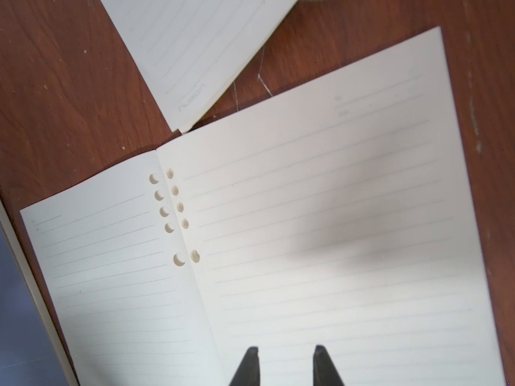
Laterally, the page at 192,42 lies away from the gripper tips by 5.2 centimetres to the left.
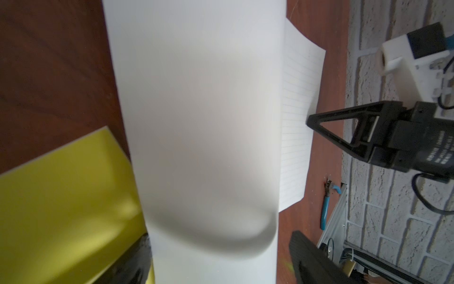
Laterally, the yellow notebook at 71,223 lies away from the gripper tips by 7.4 centimetres to the left.
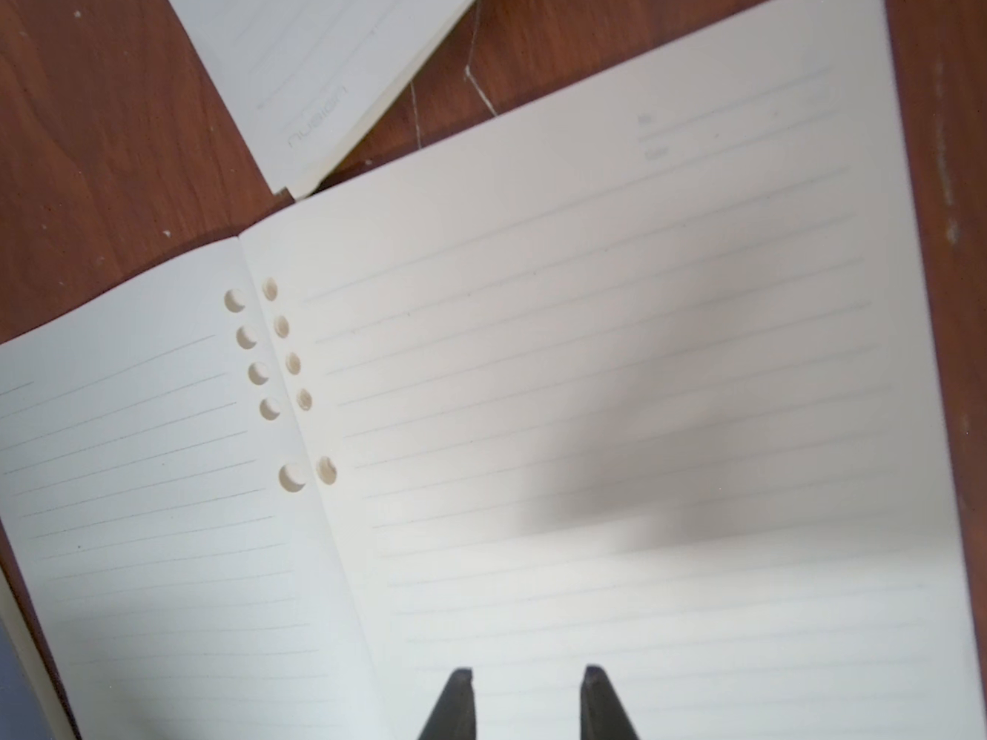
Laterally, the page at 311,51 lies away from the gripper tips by 5.5 centimetres to the left.
